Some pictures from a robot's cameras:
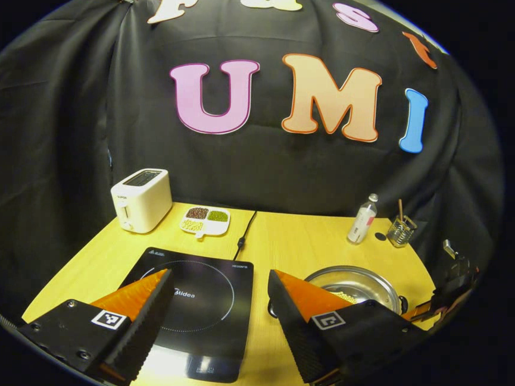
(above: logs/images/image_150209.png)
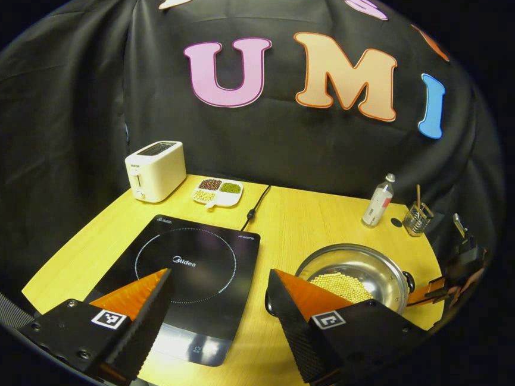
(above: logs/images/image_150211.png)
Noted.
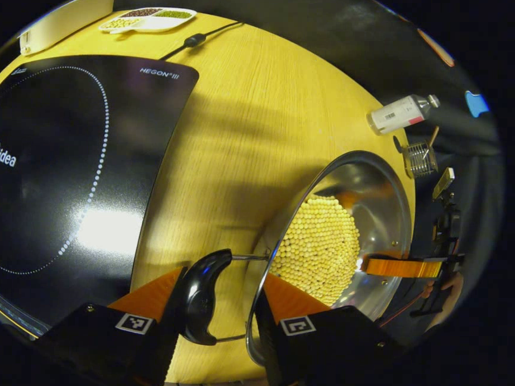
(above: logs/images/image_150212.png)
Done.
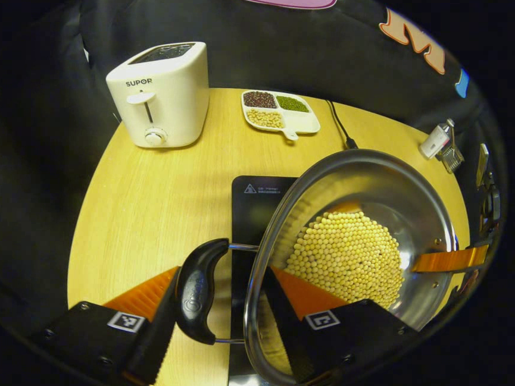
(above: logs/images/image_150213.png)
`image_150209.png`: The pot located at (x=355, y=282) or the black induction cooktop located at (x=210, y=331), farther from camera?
pot
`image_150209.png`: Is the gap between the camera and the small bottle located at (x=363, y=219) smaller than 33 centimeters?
no
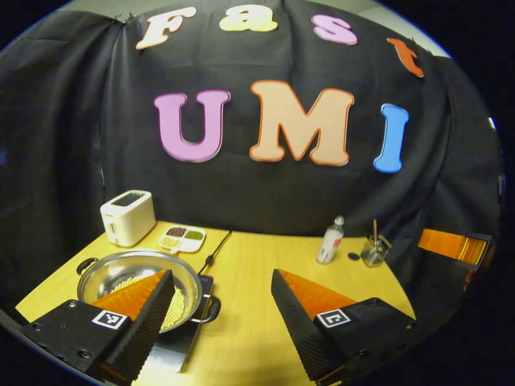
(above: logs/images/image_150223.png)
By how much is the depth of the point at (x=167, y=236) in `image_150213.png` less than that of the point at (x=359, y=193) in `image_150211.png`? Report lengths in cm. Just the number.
42.8
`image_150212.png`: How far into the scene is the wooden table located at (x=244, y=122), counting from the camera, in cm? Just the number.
19.0
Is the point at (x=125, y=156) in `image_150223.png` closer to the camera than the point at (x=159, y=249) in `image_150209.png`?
no
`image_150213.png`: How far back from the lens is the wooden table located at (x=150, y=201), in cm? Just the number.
22.5
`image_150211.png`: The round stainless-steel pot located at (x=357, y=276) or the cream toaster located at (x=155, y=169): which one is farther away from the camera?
cream toaster
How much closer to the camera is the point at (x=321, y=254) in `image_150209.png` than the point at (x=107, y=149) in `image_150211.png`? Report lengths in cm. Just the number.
9.2
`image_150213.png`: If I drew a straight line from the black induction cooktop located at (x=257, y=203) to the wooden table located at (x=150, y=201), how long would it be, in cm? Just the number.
14.4
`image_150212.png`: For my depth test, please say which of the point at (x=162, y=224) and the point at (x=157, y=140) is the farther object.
point at (x=162, y=224)
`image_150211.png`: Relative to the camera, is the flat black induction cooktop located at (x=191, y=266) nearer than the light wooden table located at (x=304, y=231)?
yes
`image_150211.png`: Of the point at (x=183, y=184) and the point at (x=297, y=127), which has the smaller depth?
point at (x=297, y=127)
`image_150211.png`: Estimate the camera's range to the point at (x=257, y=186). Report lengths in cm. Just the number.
68.3
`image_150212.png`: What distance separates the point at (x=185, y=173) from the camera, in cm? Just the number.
15.5
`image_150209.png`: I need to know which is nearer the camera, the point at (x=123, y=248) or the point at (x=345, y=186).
point at (x=123, y=248)
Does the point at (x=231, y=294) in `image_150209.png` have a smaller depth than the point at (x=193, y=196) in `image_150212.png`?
no
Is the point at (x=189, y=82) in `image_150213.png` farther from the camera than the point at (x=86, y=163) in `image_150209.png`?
no
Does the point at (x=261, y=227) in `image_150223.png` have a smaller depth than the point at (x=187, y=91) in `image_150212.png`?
no
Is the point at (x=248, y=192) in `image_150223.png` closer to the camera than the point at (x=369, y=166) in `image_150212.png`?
no
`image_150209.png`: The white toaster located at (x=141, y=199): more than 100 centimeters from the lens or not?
no
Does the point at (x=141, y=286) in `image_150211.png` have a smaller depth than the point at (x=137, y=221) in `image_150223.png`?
yes
